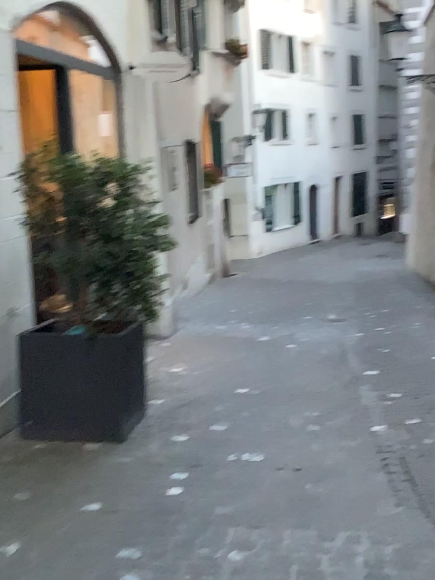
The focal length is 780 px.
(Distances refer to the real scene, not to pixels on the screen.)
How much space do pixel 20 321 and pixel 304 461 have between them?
1914 mm

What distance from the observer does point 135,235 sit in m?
4.44

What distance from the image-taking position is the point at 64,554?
3.02 metres

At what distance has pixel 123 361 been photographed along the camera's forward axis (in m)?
4.47

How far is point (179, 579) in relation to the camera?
2.81 metres

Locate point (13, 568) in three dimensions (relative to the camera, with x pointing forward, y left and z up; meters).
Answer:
(2.89, 0.74, -1.02)

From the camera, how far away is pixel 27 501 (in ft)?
11.6

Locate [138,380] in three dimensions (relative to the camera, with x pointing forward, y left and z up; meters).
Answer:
(4.62, 0.46, -0.53)

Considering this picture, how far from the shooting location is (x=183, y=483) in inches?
148

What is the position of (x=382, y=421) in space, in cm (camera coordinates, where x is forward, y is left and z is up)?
(467, -99, -78)

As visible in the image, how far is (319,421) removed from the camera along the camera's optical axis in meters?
4.72

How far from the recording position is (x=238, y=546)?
308cm

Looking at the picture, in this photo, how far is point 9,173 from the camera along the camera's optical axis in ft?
15.3

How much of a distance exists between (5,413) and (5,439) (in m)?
0.18

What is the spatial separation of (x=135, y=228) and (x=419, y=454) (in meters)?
1.98
